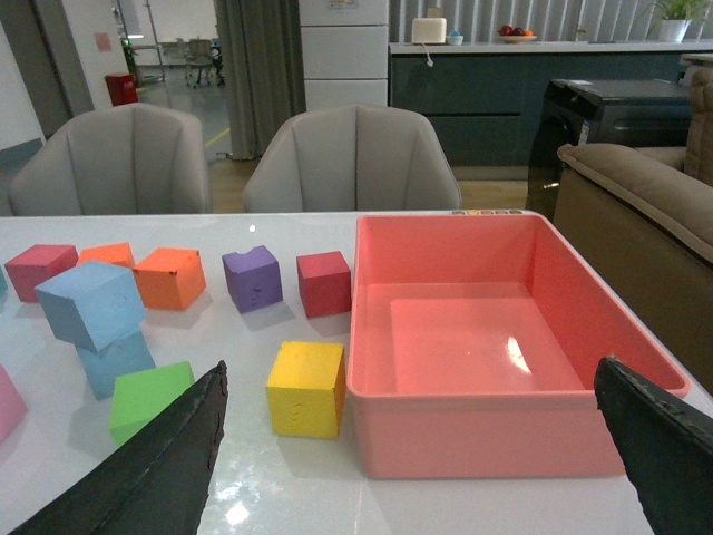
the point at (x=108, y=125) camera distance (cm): 103.6
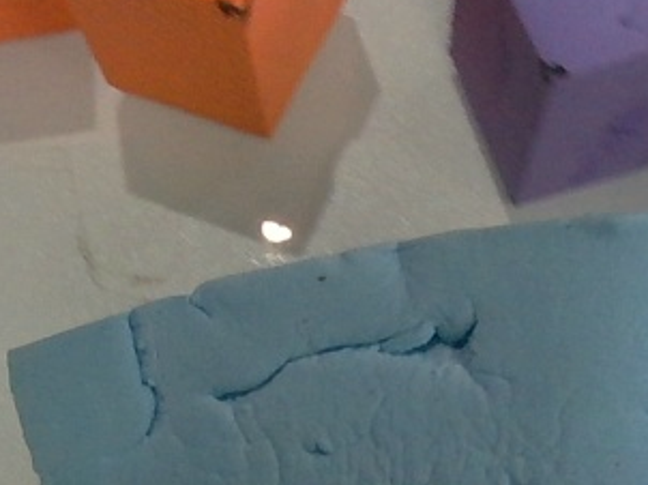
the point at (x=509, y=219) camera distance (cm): 26.3
